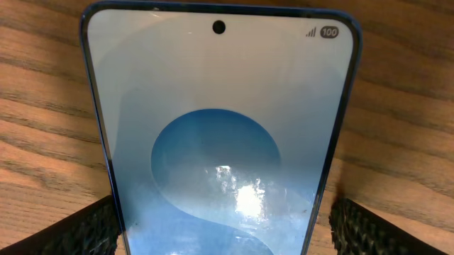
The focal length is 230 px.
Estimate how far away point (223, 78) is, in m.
0.068
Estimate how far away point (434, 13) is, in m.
0.066
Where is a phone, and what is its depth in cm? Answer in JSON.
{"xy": [221, 78], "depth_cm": 6.8}
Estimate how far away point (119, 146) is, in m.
0.079
